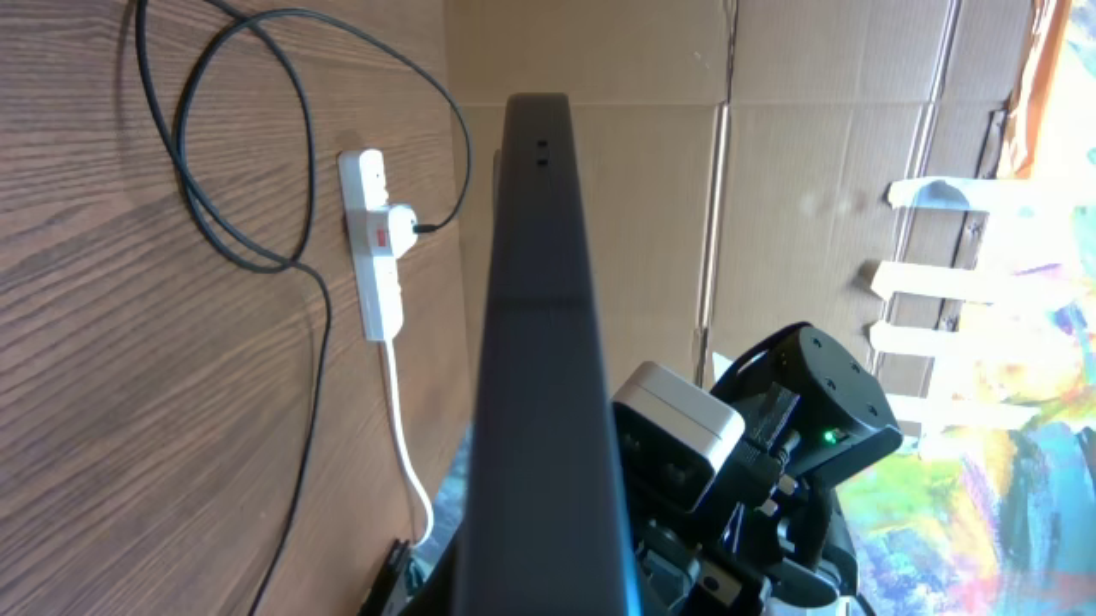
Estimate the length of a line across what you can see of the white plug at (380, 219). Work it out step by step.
Physical size ≈ 20.1 cm
Opposite edges: (370, 149), (397, 330)
Apparent size = √((397 - 370)² + (330 - 149)²) = 183 px
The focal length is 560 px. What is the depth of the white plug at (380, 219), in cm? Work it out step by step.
Distance from the camera = focal length × physical size / apparent size = 560 × 20.1 / 183 = 61.5 cm
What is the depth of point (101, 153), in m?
0.30
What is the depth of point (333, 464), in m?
0.55
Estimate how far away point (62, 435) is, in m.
0.28
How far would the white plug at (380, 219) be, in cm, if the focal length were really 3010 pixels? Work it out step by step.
Distance from the camera = focal length × physical size / apparent size = 3010 × 20.1 / 183 = 330.6 cm
